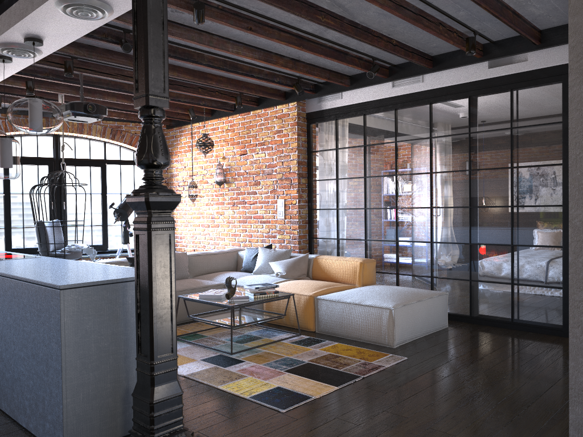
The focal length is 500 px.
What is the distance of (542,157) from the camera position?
4.67m

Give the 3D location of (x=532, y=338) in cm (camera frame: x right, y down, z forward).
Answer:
(217, 105, 455)

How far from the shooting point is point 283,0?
354 cm

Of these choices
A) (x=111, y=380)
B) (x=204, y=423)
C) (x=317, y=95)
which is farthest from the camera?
(x=317, y=95)

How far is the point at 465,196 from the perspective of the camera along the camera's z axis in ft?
17.0

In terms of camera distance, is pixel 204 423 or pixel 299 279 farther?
pixel 299 279

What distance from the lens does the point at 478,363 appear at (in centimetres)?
383

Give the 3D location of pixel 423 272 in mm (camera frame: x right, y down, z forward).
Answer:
(1443, 560, 5529)

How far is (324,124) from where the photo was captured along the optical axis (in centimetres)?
642

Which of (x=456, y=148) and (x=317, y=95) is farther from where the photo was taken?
(x=317, y=95)

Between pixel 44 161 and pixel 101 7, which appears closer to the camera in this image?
pixel 101 7

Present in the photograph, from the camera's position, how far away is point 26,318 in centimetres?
270

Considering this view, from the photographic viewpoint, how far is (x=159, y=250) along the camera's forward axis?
95.1 inches

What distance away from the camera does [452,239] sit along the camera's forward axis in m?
5.29

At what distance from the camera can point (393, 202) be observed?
5.76 m

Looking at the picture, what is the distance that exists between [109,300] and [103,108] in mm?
3327

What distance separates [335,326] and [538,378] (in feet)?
5.81

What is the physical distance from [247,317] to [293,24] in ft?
8.55

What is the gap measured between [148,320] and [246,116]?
16.8 feet

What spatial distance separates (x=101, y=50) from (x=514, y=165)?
4.06 meters

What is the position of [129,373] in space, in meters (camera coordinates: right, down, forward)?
(-0.85, 0.80, 2.65)

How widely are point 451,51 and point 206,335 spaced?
3.65 meters

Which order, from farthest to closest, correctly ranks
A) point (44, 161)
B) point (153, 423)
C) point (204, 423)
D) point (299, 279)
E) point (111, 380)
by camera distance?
1. point (44, 161)
2. point (299, 279)
3. point (204, 423)
4. point (111, 380)
5. point (153, 423)
